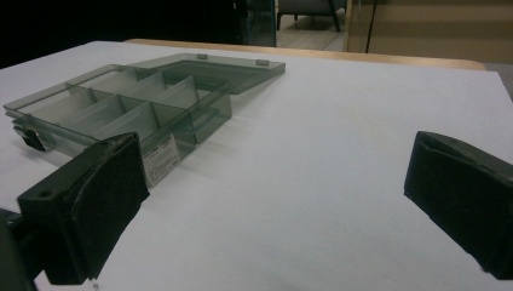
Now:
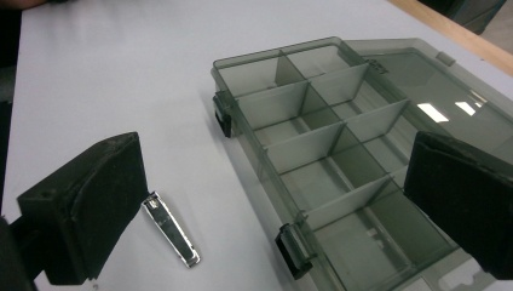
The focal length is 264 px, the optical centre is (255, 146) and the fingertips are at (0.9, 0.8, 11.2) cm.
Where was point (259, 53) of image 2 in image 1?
[47, 90]
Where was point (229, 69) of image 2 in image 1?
[27, 107]
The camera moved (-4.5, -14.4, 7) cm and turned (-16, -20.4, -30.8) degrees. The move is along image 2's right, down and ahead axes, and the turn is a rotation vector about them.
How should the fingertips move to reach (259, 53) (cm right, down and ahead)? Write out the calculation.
Match in image 1: (47, 90)
Lens distortion: small
With the camera's turn undone = (47, 90) rotated by (16, 20.4, 30.8) degrees = (220, -51)
Parallax in y = -51 - 53 = -104 px
Pixels from centre = -51 - 146 = -197 px
Depth = (focal length · move down - pixels from centre · move ahead) / parallax = (264 · (-14.4) - (-197) · 7) / (-104) = (-3801.6 - (-1379)) / (-104) = -2422.6 / (-104) = 23.3 cm
Right of the camera = (x - centre x) · depth / focal length = (259 - 255) · 23.3 / 264 = 0.4 cm
Down from the camera = (y - centre y) · depth / focal length = (53 - 146) · 23.3 / 264 = -8.2 cm
Offset = (right, down, depth) - fingertips = (0.4, -8.2, 23.3) - (0.9, 0.8, 11.2) = (-0.5, -9.0, 12.1) cm
Between the fingers? no
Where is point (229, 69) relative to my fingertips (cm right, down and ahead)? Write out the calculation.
Match in image 1: (27, 107)
Lens distortion: small
With the camera's turn undone = (27, 107) rotated by (16, 20.4, 30.8) degrees = (199, -40)
Parallax in y = -40 - 69 = -109 px
Pixels from centre = -40 - 146 = -186 px
Depth = (focal length · move down - pixels from centre · move ahead) / parallax = (264 · (-14.4) - (-186) · 7) / (-109) = (-3801.6 - (-1302)) / (-109) = -2499.6 / (-109) = 22.9 cm
Right of the camera = (x - centre x) · depth / focal length = (229 - 255) · 22.9 / 264 = -2.3 cm
Down from the camera = (y - centre y) · depth / focal length = (69 - 146) · 22.9 / 264 = -6.7 cm
Offset = (right, down, depth) - fingertips = (-2.3, -6.7, 22.9) - (0.9, 0.8, 11.2) = (-3.2, -7.5, 11.7) cm
Between the fingers? no
